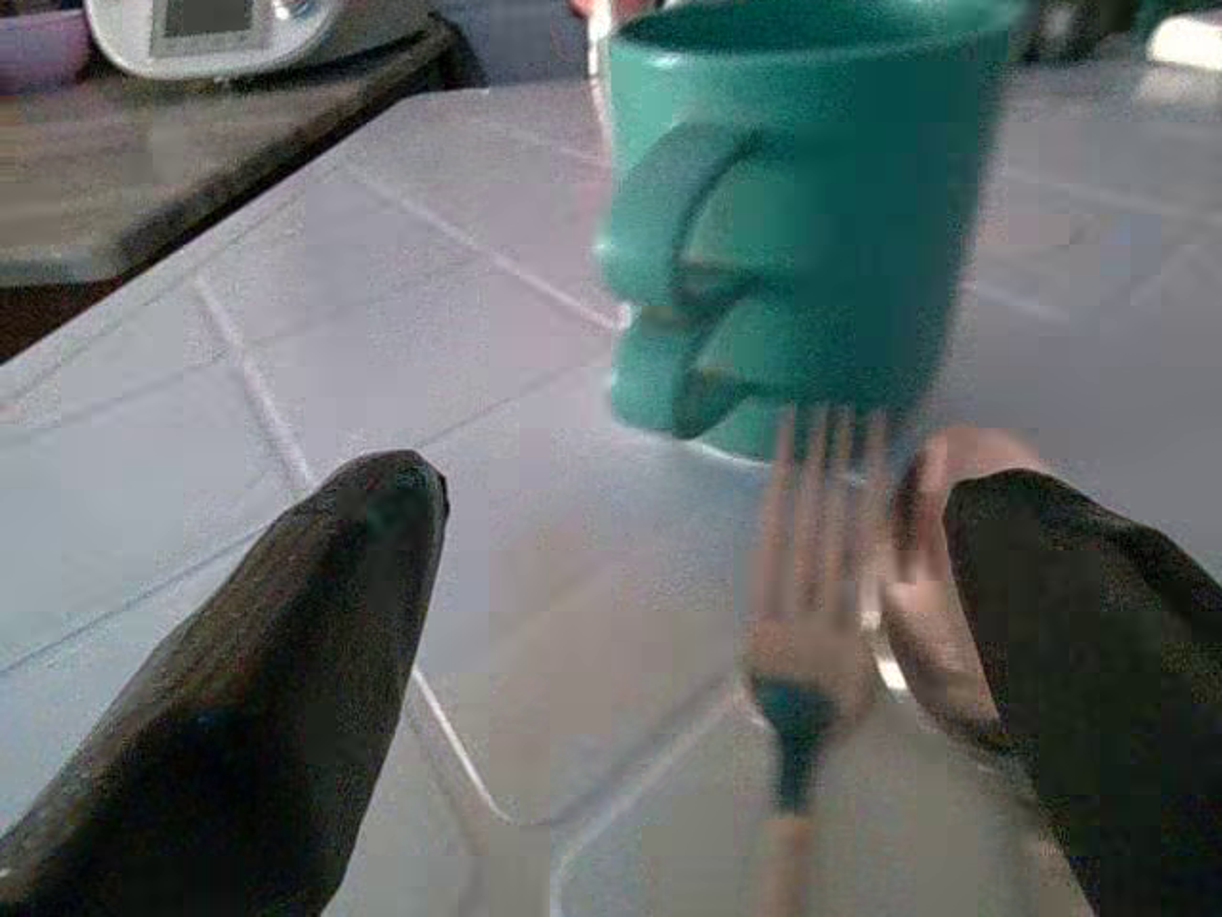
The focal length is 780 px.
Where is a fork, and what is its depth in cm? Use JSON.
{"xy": [812, 677], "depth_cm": 13.1}
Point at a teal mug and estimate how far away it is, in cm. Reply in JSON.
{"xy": [804, 142], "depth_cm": 12.7}
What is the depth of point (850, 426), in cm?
16.5
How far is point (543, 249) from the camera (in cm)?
31.4
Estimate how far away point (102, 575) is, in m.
0.17
